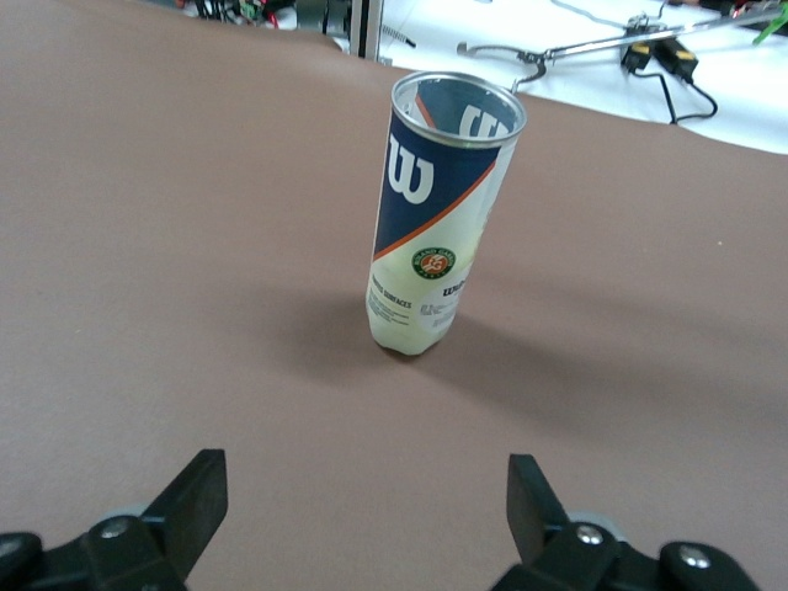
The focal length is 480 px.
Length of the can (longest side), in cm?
20.8
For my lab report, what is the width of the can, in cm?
6.8
